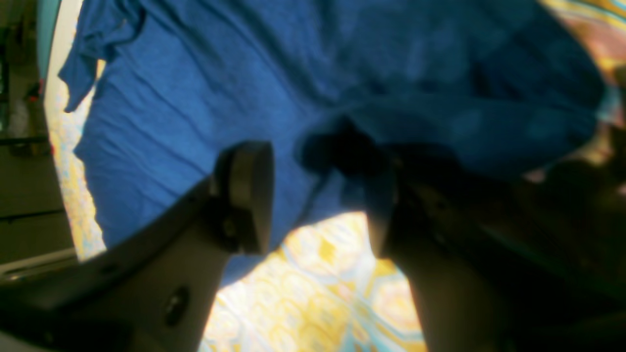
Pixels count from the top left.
[request] camera to the point at column 546, row 177 distance pls
Use cm. Number only.
[reply] 10.5
[request] camera to the point at column 481, row 101 distance pls
Use cm. Number only.
[reply] 10.0
[request] camera to the point at column 480, row 99 distance pls
Use cm. Number only.
[reply] 10.1
[request] camera to the point at column 516, row 75 distance pls
Use cm. Number only.
[reply] 10.5
[request] camera to the point at column 294, row 165 distance pls
Use cm. Number only.
[reply] 17.4
[request] camera to the point at column 163, row 97 distance pls
Use cm. Number only.
[reply] 29.4
[request] Estimate the distance that separates the point at column 546, row 177 and the point at column 516, row 75. Use cm. Number only.
[reply] 4.2
[request] Estimate the true distance between the point at column 480, row 99 and the point at column 252, row 290. Use cm. Number only.
[reply] 22.7
